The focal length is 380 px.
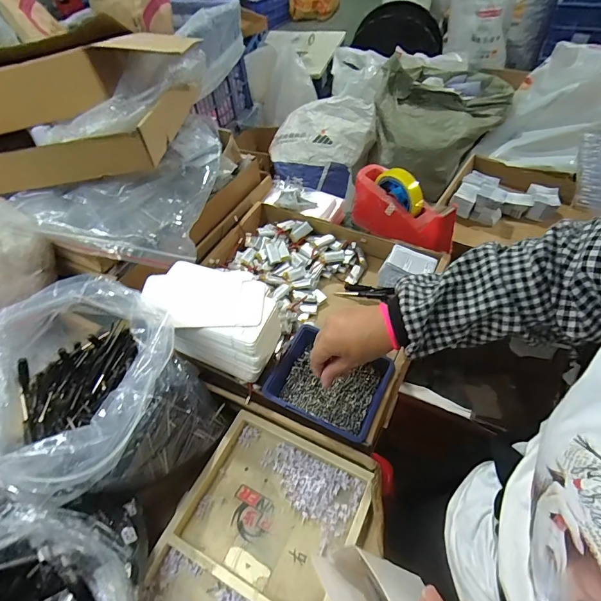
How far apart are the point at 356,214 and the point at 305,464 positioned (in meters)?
0.467

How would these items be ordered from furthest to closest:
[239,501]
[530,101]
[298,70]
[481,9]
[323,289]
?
[481,9] > [298,70] > [530,101] > [323,289] > [239,501]

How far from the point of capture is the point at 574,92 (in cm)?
121.2

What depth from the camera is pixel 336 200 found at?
762 millimetres

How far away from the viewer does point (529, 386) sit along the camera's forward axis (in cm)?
97.6

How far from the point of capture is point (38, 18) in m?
1.274

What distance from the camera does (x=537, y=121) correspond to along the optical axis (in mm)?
1284

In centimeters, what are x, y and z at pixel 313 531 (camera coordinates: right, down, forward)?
(1.5, 26.4, 42.9)

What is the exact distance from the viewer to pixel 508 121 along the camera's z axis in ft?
4.274

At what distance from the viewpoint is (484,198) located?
89.7 centimetres

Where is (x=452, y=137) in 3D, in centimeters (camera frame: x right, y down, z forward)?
(53.4, -57.2, 132.2)

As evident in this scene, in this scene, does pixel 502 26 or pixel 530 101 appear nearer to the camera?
pixel 530 101

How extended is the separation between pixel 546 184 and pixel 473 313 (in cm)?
81.1

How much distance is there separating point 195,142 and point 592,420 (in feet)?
2.150

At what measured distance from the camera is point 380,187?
0.663 m

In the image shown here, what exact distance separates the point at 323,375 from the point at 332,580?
0.218 metres

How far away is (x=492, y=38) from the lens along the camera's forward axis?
2185 millimetres

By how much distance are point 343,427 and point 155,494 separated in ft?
0.806

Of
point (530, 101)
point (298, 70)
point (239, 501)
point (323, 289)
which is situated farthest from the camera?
point (298, 70)

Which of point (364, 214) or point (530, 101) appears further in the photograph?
point (530, 101)

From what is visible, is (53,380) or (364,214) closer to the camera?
(53,380)

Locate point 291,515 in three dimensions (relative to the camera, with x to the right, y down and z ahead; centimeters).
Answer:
(-1.1, 25.3, 44.2)

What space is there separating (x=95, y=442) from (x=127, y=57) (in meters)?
0.563
